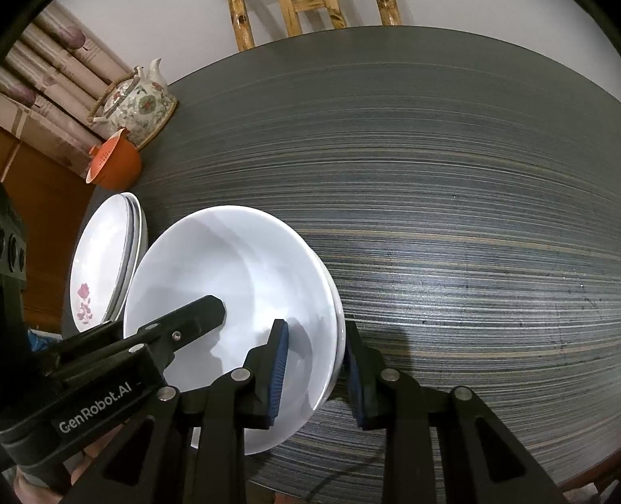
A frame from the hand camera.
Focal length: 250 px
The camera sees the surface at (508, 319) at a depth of 12.2 cm.
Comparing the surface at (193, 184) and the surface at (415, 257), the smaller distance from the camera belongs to the surface at (415, 257).
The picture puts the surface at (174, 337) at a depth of 9.6 cm.
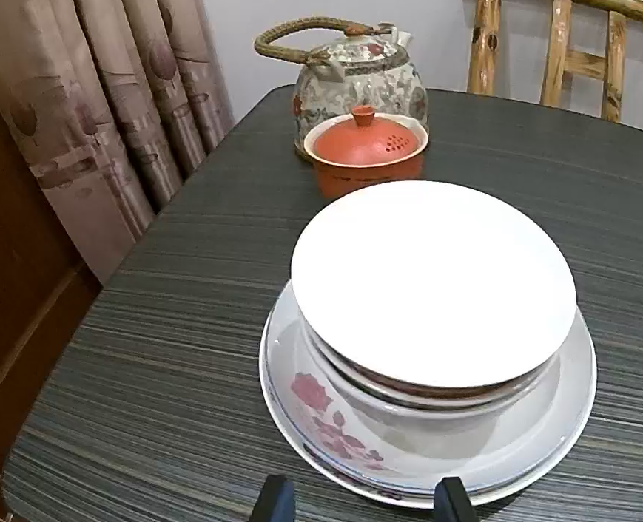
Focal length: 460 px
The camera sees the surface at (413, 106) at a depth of 39.7 cm.
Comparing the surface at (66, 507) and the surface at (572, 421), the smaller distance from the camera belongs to the surface at (572, 421).
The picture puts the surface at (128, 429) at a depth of 25.1 cm.
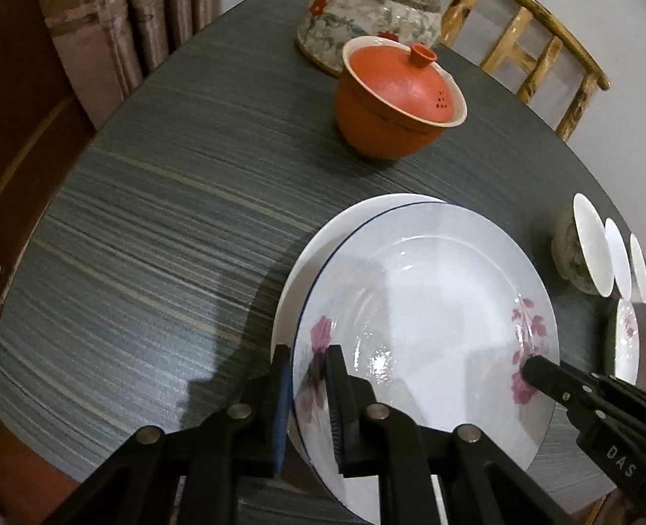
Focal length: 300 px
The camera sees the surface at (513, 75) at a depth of 45.0 cm.
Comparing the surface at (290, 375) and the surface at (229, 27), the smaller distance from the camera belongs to the surface at (290, 375).
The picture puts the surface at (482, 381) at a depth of 14.9 cm.
